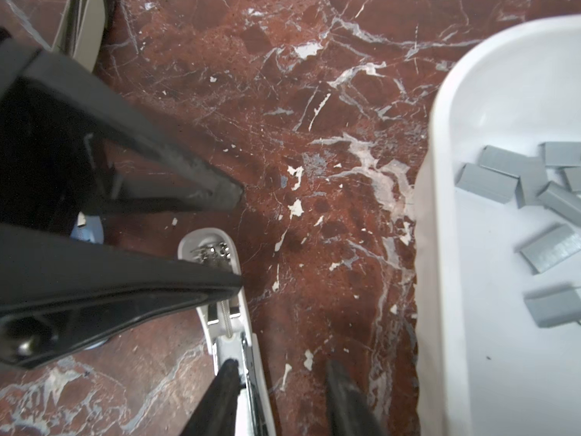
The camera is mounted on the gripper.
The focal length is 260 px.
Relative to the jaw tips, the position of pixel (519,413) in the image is lower.
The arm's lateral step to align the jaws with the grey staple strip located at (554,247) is 14 cm to the right.
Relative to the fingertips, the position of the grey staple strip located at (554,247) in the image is higher.
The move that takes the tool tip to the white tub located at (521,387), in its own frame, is 11 cm to the right, 3 cm down and 1 cm forward.
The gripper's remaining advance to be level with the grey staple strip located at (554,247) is 5 cm.
